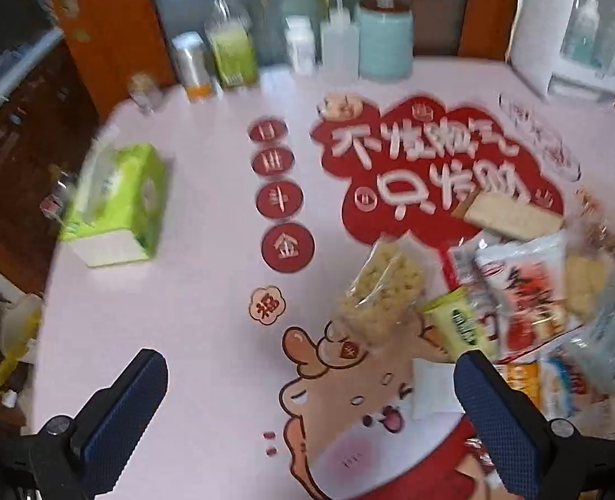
Camera distance of the green tissue box @ (x=116, y=206)? Answer: Roughly 12.3 inches.
What's the depth to the teal canister @ (x=384, y=38)? Answer: Roughly 18.5 inches.
How far does the camera sit from pixel (x=518, y=134)? Answer: Roughly 17.8 inches.
Between pixel (x=246, y=324) and pixel (x=319, y=444), which is at greater depth? Answer: Pixel (x=246, y=324).
Assess if pixel (x=590, y=180) is at a larger distance from the camera than pixel (x=485, y=14). Return a boolean. Answer: False
